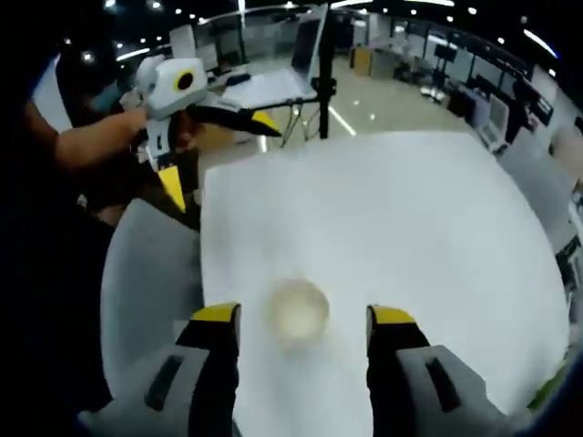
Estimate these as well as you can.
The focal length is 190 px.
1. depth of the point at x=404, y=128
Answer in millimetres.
2136 mm.
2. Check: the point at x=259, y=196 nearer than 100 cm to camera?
Yep.
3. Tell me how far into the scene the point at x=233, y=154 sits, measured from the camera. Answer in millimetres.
1601 mm.
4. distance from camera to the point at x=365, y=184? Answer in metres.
0.430 m.
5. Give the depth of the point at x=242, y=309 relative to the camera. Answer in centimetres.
28.4 cm.
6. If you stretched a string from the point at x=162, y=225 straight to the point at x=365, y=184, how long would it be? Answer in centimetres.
44.3 cm.
